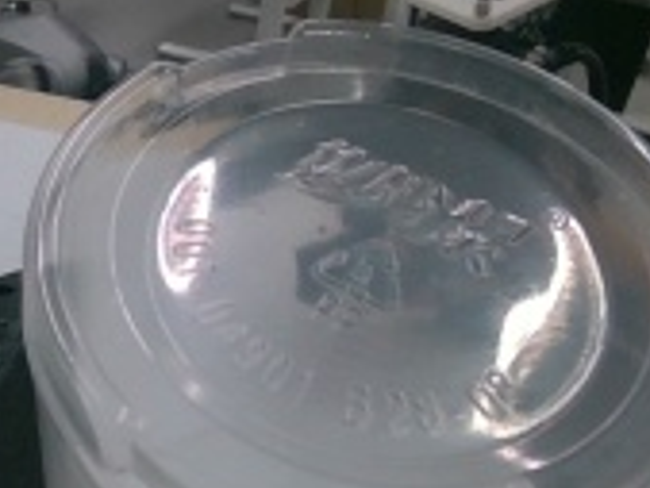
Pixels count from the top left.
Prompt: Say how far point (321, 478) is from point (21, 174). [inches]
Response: 18.5 in

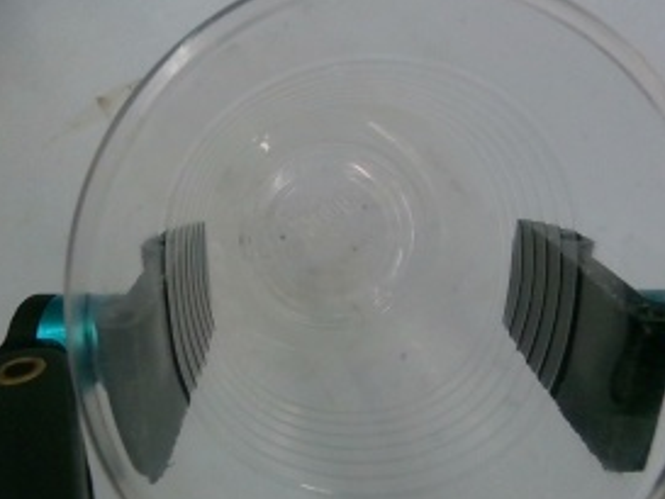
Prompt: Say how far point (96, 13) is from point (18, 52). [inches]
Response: 1.7 in

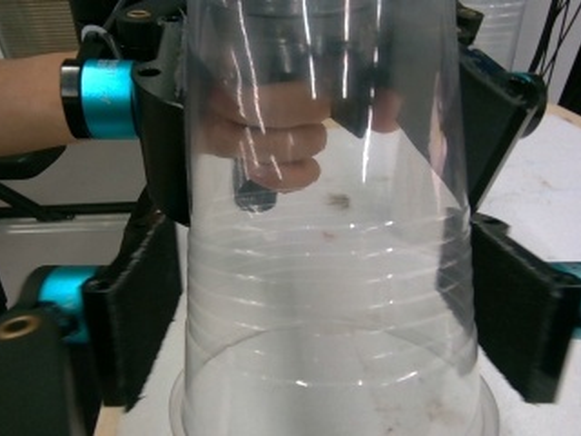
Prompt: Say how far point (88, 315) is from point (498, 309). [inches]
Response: 3.1 in

